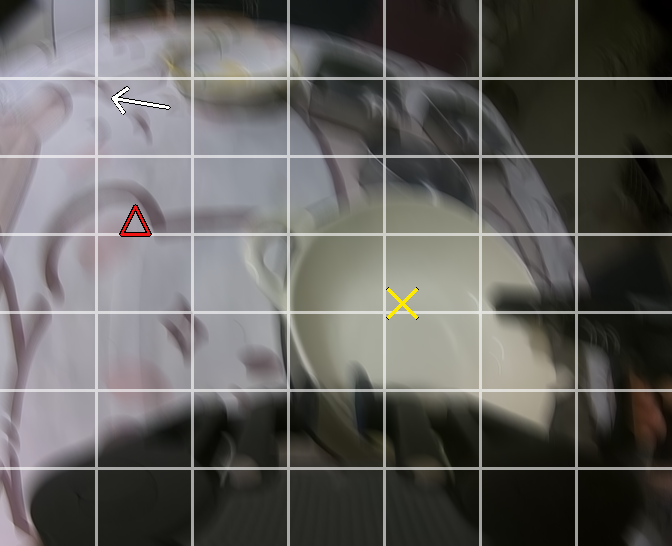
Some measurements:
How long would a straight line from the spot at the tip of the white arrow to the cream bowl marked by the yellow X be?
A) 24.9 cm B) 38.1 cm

B) 38.1 cm

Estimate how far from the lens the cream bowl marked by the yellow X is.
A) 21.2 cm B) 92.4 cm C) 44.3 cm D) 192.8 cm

A) 21.2 cm

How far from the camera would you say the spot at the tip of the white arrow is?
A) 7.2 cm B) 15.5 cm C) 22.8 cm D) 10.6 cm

C) 22.8 cm

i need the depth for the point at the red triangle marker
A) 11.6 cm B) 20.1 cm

B) 20.1 cm

